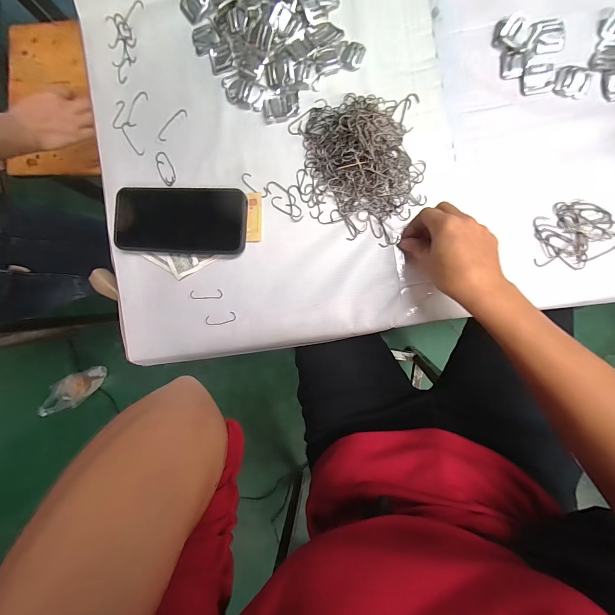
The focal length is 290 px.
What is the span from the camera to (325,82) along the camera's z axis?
0.354 m

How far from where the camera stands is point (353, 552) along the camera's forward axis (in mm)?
207

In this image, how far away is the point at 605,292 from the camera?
1.095 ft

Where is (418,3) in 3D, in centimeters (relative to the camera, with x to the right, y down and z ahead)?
(13.2, -36.2, 34.1)

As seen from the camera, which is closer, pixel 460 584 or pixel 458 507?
pixel 460 584

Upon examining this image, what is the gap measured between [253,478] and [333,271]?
3.691 feet

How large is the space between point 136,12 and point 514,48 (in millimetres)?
480

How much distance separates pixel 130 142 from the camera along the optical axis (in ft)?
1.276

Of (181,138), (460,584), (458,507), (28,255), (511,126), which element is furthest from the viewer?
(28,255)

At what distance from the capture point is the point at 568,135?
32.9 cm

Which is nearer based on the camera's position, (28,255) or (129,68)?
(129,68)

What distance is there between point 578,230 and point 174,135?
19.80 inches

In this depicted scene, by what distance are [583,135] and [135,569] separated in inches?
20.32

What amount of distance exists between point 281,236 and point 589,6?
1.414ft

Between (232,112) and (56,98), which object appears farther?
(56,98)

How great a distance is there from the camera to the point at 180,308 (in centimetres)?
38.5

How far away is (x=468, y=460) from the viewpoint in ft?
1.005

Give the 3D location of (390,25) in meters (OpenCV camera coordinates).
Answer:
(0.099, -0.339, 0.345)

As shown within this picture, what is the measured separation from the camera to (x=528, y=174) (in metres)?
0.333

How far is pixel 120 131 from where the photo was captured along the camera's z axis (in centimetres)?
39.0

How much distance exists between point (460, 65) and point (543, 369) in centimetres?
35.0

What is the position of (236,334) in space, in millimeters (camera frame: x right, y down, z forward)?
(-91, 34, 374)

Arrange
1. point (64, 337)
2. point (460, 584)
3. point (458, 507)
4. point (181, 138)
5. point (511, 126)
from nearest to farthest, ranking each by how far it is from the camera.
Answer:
point (460, 584) → point (458, 507) → point (511, 126) → point (181, 138) → point (64, 337)
